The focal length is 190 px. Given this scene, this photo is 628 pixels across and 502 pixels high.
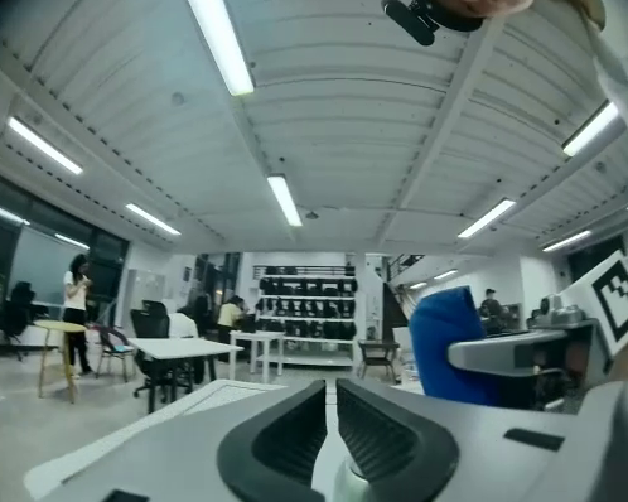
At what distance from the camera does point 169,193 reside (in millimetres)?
2795

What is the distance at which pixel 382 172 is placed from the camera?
235.5 centimetres

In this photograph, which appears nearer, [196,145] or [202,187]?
[196,145]

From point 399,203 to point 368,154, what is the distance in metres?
0.975

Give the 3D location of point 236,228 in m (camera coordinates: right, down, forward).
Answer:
(-1.648, -0.496, 3.978)

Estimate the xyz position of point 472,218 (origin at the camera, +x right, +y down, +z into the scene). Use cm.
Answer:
(274.2, -66.8, 274.2)

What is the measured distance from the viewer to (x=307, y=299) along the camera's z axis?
3517 millimetres

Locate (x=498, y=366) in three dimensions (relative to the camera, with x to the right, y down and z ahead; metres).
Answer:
(0.150, 0.088, 0.095)

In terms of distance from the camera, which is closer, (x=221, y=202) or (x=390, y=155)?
(x=390, y=155)

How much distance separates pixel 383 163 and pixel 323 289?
2385mm

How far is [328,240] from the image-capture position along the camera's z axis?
4.296 metres

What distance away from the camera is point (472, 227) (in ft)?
8.003

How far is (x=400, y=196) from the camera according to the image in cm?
268.6

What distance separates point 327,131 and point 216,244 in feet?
12.371

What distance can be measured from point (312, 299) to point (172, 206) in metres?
3.095

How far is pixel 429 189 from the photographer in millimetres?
2465

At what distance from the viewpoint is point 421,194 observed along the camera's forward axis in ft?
8.536

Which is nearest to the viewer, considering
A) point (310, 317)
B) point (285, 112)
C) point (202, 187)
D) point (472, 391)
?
point (472, 391)

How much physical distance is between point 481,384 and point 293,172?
105.73 inches

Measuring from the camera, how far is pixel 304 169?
8.021 ft

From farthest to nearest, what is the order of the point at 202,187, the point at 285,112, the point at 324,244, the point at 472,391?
1. the point at 324,244
2. the point at 202,187
3. the point at 285,112
4. the point at 472,391

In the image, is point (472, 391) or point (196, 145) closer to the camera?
point (472, 391)

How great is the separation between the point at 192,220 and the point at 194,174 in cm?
131.9
